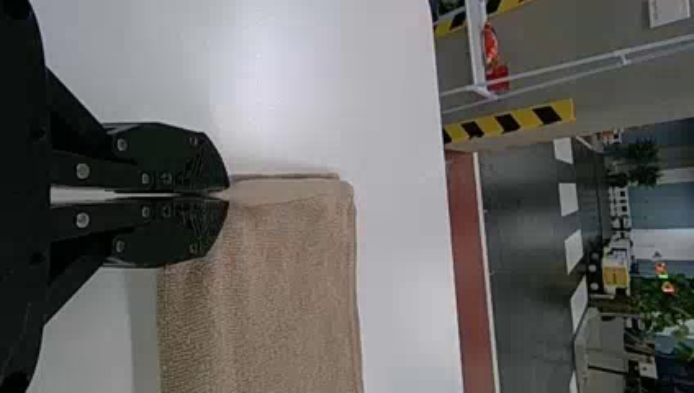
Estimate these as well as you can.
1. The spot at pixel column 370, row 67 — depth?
0.38 meters
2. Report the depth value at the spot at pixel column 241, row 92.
0.26 meters
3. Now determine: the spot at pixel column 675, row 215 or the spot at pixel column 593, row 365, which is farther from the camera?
the spot at pixel column 675, row 215
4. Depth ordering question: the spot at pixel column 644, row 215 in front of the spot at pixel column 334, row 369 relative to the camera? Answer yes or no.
no
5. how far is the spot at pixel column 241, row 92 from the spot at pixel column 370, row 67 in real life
0.17 meters
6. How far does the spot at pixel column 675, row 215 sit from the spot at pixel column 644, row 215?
0.74 meters
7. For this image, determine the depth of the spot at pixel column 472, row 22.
1.65 meters
